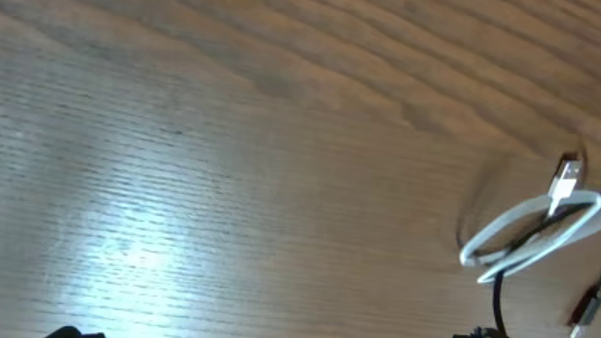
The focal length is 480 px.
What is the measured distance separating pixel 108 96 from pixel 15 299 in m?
0.12

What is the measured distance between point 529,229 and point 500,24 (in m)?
0.14

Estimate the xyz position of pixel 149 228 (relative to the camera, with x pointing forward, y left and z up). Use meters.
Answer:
(0.246, 0.079, -0.031)

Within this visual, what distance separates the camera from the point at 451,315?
1.118 ft

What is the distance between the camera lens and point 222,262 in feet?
0.88

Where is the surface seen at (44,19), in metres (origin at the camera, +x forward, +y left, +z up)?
(0.192, 0.105, 0.061)

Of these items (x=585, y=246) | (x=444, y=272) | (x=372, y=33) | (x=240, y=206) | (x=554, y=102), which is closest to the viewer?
(x=372, y=33)

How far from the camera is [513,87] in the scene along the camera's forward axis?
27.1 cm

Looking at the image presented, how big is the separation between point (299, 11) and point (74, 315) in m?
0.20

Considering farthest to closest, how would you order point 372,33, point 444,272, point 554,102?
point 444,272 → point 554,102 → point 372,33

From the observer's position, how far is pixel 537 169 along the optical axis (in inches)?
11.90

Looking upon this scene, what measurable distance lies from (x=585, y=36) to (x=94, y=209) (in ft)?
0.91

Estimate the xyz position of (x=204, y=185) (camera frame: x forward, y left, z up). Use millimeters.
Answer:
(244, 49, -9)

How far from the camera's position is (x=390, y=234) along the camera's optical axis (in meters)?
0.29

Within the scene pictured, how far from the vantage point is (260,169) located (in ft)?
0.82

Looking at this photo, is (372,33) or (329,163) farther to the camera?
(329,163)

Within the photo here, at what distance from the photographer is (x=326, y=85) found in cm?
23.9

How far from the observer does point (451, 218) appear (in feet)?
0.99

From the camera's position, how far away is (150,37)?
0.678 feet

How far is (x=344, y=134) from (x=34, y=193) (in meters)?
0.16

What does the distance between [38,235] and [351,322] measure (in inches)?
7.80

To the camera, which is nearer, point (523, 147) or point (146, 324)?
point (146, 324)

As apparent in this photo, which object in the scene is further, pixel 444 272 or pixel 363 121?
pixel 444 272
